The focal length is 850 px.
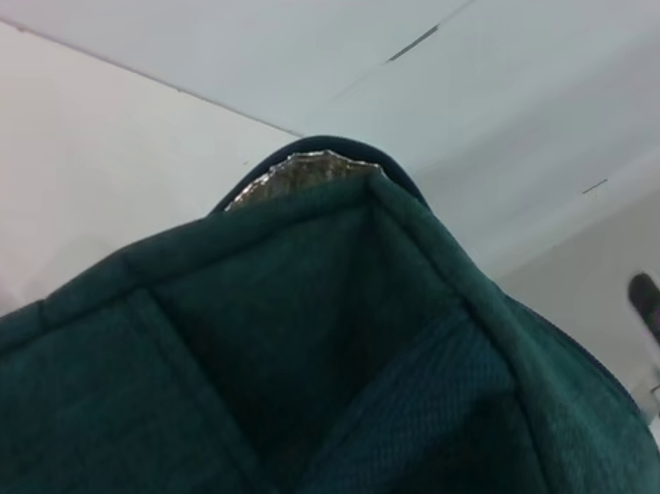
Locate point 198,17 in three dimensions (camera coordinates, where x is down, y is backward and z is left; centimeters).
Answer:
(-13.0, -49.5, 7.4)

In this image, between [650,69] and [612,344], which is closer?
[650,69]

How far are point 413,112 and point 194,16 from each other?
0.928ft

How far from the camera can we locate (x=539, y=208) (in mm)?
1218

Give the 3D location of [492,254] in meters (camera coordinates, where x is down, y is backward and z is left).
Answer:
(0.012, -1.377, -0.263)

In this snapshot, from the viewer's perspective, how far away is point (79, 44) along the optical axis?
1.576ft

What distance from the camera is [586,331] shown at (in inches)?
57.82

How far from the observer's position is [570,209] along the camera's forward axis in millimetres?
1304

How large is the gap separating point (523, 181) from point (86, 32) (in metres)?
0.697

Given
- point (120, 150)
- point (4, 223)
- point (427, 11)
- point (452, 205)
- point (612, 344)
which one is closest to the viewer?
point (4, 223)

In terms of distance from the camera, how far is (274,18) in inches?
20.63

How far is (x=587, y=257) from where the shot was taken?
1.456 metres

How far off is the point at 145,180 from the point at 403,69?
0.823ft

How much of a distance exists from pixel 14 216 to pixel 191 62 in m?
0.200

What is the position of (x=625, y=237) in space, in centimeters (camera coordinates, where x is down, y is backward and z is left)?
(-1.5, -143.6, -50.0)

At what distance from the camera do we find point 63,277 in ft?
1.234

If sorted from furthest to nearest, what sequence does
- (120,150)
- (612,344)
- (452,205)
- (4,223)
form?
(612,344) > (452,205) > (120,150) > (4,223)

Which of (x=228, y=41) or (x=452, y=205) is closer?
(x=228, y=41)

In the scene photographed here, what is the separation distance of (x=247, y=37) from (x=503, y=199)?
0.636 metres

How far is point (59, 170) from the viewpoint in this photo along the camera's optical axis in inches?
16.40

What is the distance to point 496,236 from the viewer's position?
50.20 inches

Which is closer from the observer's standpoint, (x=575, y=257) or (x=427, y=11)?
(x=427, y=11)

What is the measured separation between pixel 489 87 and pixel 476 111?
41 millimetres
